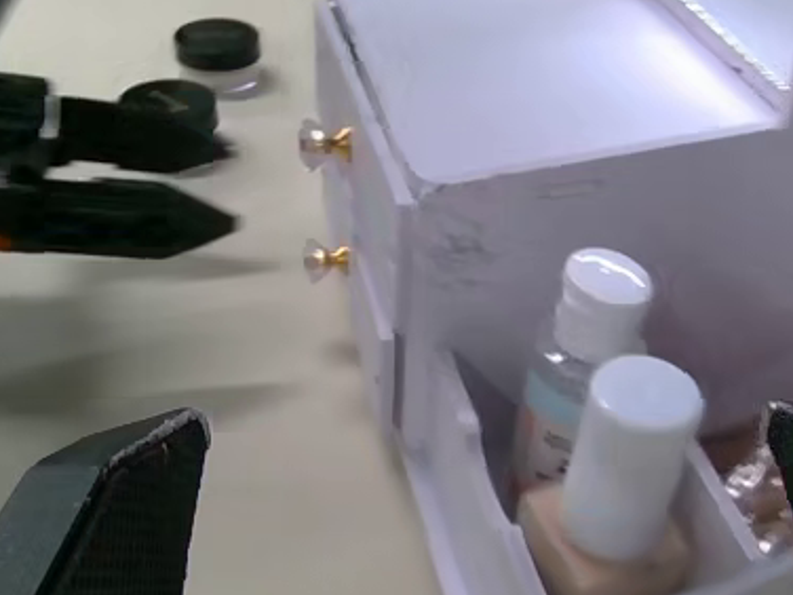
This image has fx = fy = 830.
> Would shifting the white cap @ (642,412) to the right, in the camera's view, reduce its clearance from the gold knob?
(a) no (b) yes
(a) no
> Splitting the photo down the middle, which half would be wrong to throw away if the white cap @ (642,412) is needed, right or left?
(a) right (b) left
(a) right
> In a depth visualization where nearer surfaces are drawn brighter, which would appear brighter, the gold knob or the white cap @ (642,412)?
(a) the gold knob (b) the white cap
(b) the white cap
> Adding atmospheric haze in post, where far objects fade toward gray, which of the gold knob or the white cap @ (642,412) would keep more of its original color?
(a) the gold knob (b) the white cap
(b) the white cap
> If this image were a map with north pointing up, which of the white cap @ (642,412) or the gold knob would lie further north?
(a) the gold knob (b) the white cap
(a) the gold knob
